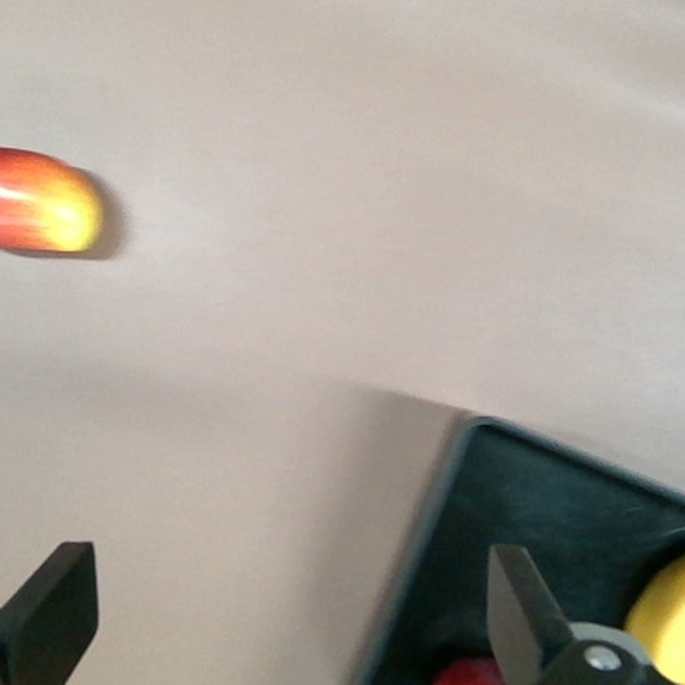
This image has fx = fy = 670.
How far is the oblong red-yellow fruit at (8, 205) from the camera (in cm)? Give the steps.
Physical size ≈ 6.1 cm
Endpoints: (4, 246), (14, 148)
Size in pixels = √((14 - 4)² + (246 - 148)²) = 99 px
Depth = focal length × physical size / size in pixels = 670 × 6.1 / 99 = 41.3 cm
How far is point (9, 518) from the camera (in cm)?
46.5
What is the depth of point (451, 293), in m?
0.437
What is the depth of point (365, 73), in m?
0.439
